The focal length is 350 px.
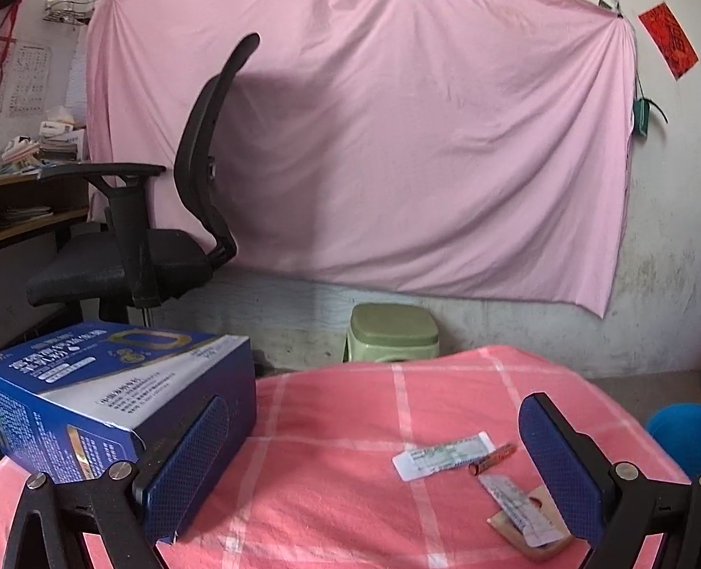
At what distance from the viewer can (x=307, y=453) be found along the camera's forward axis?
0.715 feet

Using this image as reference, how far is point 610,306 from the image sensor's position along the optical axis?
109.0 cm

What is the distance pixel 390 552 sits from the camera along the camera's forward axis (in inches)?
5.45

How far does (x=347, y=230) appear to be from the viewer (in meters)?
1.009

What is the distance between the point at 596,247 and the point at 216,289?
1312mm

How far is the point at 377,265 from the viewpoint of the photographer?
3.405 ft

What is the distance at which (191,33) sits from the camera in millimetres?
814

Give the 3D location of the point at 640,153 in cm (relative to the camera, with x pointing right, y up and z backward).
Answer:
(108.4, 51.5, -89.7)

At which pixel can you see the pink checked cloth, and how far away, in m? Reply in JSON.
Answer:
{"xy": [346, 526], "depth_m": 0.156}

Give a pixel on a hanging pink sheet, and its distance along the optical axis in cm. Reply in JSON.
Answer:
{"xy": [368, 142], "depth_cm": 93.8}

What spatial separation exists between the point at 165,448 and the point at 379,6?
1.155 meters

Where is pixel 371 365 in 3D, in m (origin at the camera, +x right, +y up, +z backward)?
(0.020, -0.078, -0.328)

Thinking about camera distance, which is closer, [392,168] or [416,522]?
[416,522]

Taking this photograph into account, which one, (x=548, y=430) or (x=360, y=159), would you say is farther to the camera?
(x=360, y=159)

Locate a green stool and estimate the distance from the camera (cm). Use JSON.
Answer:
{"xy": [394, 337], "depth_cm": 86.5}

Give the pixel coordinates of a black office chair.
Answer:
[154, 233]

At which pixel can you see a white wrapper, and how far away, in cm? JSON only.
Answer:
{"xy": [442, 457], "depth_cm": 21.9}

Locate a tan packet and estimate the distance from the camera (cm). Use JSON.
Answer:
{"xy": [534, 552], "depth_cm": 12.6}

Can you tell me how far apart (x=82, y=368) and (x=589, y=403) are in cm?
41.6

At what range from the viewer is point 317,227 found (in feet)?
3.313

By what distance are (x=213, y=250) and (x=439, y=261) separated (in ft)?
2.135

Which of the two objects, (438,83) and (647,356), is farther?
(647,356)

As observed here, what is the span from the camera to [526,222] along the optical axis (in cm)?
96.4
